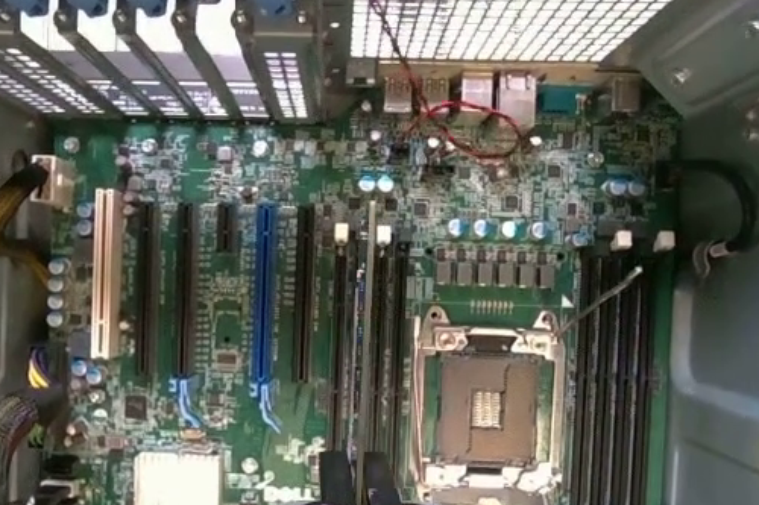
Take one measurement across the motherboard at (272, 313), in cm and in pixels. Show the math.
True span: about 31.6 cm
Edge pixels: (49, 316), (668, 309)
Apparent span = sqrt((668 - 49)^2 + (316 - 309)^2) = 619 px
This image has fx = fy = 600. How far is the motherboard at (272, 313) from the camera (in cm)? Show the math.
Distance = focal length * true span / apparent span = 600 * 31.6 / 619 = 30.6 cm
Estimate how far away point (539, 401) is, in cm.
30.5
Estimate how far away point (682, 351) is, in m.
0.296
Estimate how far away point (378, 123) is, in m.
0.307
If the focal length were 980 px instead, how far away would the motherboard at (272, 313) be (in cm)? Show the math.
Distance = focal length * true span / apparent span = 980 * 31.6 / 619 = 50.0 cm
